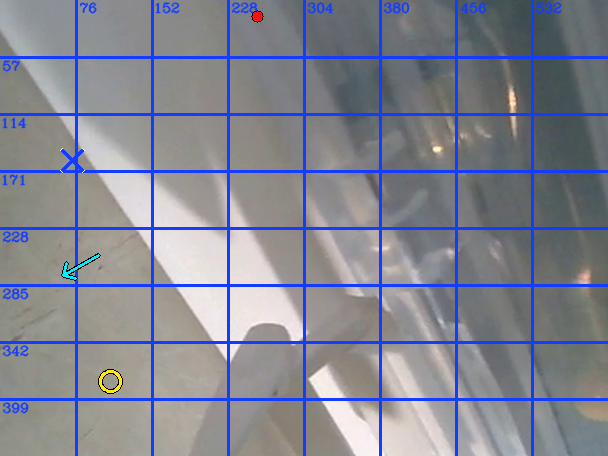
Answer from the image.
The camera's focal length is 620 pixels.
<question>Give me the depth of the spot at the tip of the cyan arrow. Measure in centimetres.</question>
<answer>13.1 cm</answer>
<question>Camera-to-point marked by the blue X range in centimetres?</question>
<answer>13.5 cm</answer>
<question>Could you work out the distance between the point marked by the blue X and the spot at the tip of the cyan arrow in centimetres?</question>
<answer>2.5 cm</answer>
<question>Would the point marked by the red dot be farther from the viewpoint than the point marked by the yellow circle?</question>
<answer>no</answer>
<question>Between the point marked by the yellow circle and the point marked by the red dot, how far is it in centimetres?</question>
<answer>8.9 cm</answer>
